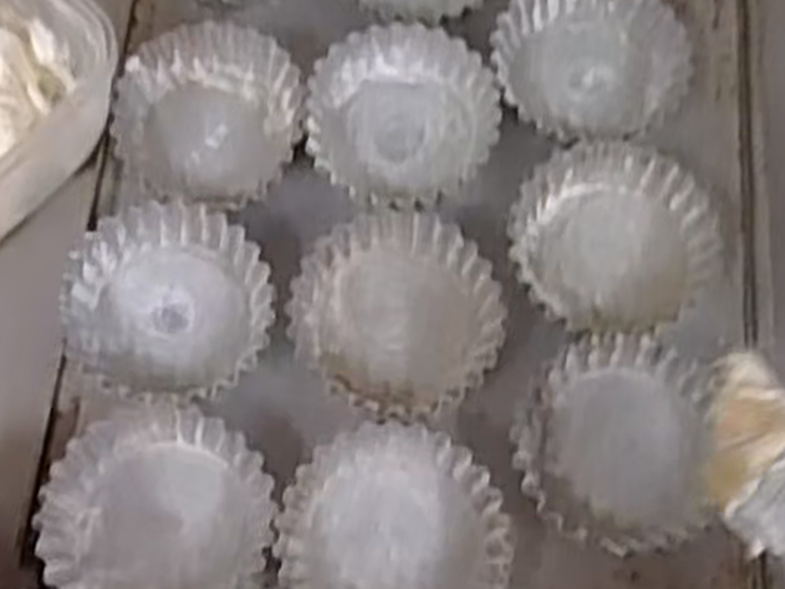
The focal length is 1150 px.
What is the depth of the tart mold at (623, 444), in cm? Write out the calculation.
Edge pixels: (614, 333), (615, 554)
Real span: about 10.0 cm
Apparent span = sqrt((615 - 614)^2 + (554 - 333)^2) = 221 px
Distance from the camera = focal length * real span / apparent span = 1150 * 10.0 / 221 = 52.0 cm
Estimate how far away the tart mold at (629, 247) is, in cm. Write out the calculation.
Edge pixels: (507, 232), (721, 232)
Real span: about 10.4 cm
Apparent span = 721 - 507 = 214 px
Distance from the camera = focal length * real span / apparent span = 1150 * 10.4 / 214 = 55.9 cm
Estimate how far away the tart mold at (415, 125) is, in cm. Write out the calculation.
Edge pixels: (306, 116), (502, 116)
Real span: about 10.0 cm
Apparent span = 502 - 306 = 196 px
Distance from the camera = focal length * real span / apparent span = 1150 * 10.0 / 196 = 58.7 cm
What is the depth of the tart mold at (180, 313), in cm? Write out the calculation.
Edge pixels: (60, 297), (274, 297)
Real span: about 10.1 cm
Apparent span = 274 - 60 = 214 px
Distance from the camera = focal length * real span / apparent span = 1150 * 10.1 / 214 = 54.3 cm
